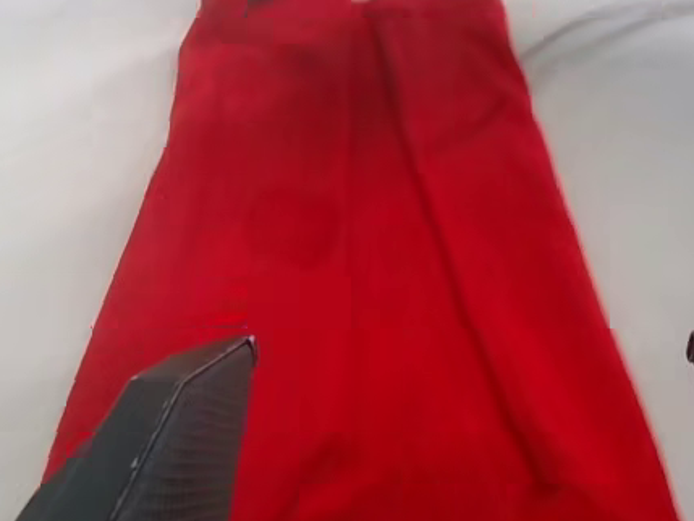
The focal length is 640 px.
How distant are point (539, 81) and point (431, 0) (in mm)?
77

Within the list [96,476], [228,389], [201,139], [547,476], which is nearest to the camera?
[96,476]

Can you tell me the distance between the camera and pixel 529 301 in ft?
0.718

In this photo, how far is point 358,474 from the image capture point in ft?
0.585

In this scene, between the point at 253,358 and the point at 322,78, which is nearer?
the point at 253,358

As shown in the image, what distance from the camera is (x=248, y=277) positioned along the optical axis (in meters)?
0.211

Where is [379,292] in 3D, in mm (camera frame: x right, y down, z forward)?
(12, 11, 229)

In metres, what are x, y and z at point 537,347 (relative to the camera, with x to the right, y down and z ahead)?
(0.063, 0.028, 0.205)

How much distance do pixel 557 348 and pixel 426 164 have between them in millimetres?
99

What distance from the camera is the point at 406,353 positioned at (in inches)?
8.17

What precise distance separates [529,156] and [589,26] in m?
0.132

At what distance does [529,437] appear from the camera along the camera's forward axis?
0.182m

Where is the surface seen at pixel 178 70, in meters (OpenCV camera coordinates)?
(-0.082, -0.093, 0.329)

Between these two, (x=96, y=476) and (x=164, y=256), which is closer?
(x=96, y=476)

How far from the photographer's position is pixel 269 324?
20.4 centimetres

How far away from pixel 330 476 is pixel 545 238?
0.399 feet

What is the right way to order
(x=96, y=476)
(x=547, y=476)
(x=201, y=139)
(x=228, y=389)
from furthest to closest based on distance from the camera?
1. (x=201, y=139)
2. (x=547, y=476)
3. (x=228, y=389)
4. (x=96, y=476)

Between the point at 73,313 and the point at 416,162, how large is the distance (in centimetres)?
14.3

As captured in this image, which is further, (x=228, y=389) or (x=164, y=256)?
(x=164, y=256)

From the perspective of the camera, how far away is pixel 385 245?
24.3 centimetres

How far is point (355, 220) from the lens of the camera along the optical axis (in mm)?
241

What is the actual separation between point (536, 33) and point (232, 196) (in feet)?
0.680

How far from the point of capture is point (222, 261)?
8.52 inches
